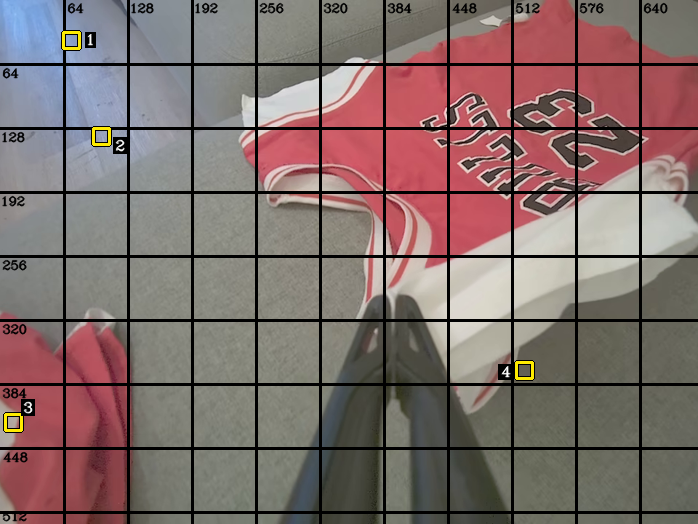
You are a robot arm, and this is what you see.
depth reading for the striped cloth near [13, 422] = 186 mm
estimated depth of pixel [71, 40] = 1372 mm
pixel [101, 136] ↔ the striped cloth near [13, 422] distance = 1041 mm
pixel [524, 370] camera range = 188 mm
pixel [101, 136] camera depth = 1012 mm
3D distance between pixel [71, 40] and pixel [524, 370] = 1829 mm
